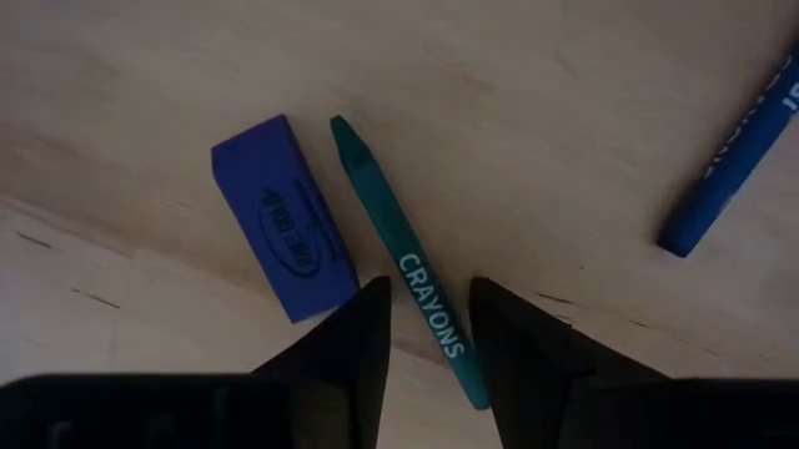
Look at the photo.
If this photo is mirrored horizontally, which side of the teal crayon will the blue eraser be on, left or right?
right
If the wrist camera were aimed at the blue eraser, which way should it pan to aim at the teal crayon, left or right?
right
